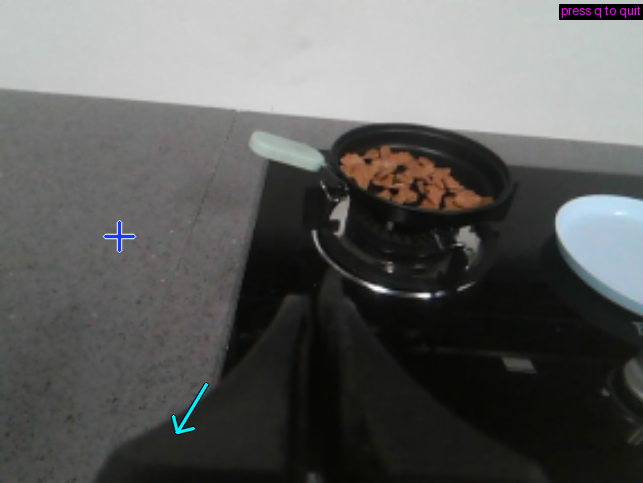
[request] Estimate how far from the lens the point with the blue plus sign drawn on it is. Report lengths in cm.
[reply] 47.2 centimetres
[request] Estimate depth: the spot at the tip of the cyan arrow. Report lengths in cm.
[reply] 6.2 centimetres
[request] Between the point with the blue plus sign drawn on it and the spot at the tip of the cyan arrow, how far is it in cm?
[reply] 44.6 centimetres
